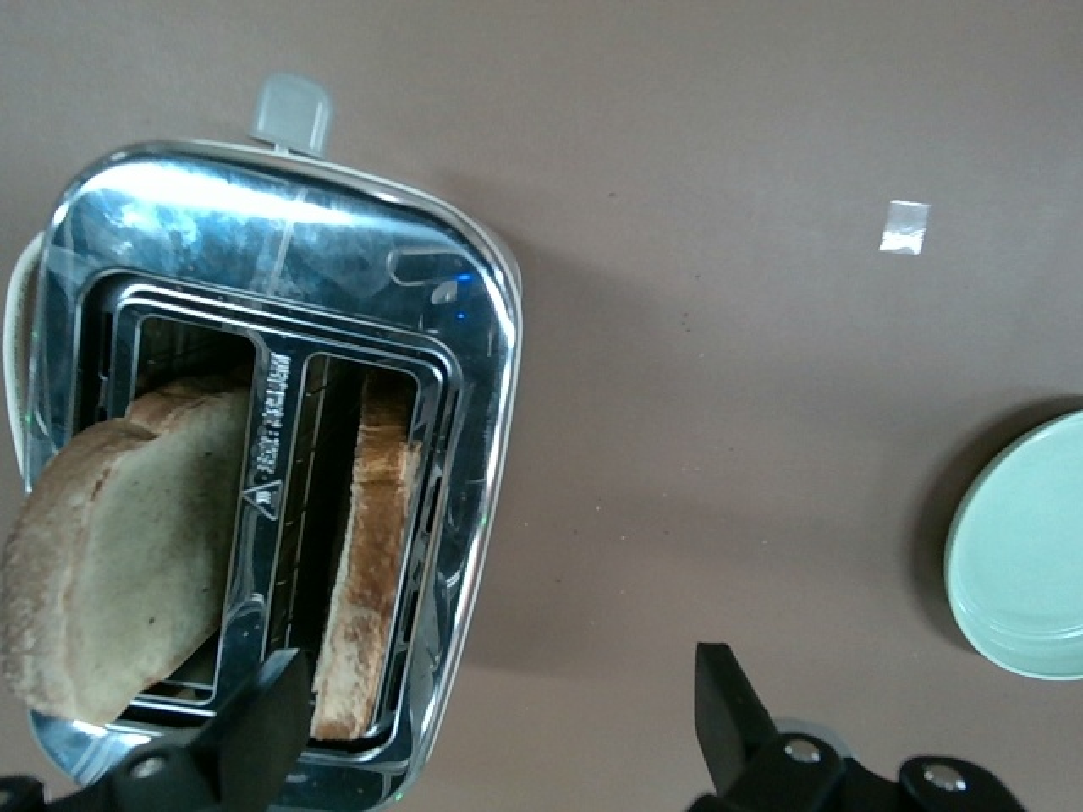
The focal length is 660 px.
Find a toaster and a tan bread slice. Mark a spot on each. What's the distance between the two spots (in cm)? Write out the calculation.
Toaster: pixel (190, 257), depth ≈ 19.4 cm
Tan bread slice: pixel (122, 537), depth ≈ 19.2 cm
Gap across the image ≈ 8.5 cm
Depth gap = 19.4 - 19.2 = 0.2 cm
Distance = sqrt(gap across the image^2 + depth gap^2) = sqrt(8.5^2 + 0.2^2) = 8.5 cm
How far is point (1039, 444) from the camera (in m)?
0.41
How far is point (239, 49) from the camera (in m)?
0.34
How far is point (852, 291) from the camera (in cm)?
39.6
